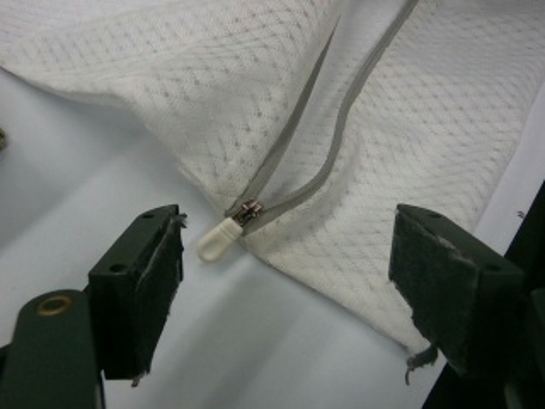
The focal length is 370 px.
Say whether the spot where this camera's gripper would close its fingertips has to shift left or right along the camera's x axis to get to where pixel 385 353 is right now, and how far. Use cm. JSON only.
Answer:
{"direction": "right", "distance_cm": 3.6}

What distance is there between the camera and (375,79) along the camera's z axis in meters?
0.197

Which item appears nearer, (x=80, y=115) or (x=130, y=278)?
(x=130, y=278)

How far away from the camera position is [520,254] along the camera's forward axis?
6.43 inches

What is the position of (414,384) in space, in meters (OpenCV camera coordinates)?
(0.050, 0.063, 0.131)

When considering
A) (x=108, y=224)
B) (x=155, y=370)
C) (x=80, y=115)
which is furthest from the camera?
(x=80, y=115)

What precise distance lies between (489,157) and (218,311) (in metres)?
0.145

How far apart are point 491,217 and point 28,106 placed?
221 millimetres

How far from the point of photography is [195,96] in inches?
5.66

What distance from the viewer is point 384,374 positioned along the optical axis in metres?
0.132

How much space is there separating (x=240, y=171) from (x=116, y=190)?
0.181ft

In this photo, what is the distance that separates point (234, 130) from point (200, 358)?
0.088 meters

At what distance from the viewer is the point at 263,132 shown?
15.4 centimetres

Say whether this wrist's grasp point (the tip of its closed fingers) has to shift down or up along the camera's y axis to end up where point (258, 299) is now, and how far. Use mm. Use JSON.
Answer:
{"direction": "down", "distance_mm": 29}

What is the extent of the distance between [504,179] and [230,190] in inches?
5.03

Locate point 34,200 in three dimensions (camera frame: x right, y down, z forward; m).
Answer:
(-0.101, -0.002, 0.152)

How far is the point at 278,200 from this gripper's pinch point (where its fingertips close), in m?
0.046

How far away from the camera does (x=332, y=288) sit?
0.145 meters

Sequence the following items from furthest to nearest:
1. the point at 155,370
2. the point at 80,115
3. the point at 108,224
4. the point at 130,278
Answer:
the point at 80,115
the point at 108,224
the point at 155,370
the point at 130,278

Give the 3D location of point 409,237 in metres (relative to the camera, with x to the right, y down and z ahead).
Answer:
(0.034, 0.008, 0.094)

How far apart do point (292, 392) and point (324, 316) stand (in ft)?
0.096

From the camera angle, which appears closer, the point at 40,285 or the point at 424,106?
the point at 40,285

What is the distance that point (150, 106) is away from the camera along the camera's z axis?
0.460 ft

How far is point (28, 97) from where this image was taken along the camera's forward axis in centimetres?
17.5

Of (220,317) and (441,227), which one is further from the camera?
(220,317)

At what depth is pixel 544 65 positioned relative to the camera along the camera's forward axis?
0.212 m

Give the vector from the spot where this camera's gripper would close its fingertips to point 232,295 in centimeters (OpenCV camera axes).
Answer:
(-2.1, 2.7, 2.7)
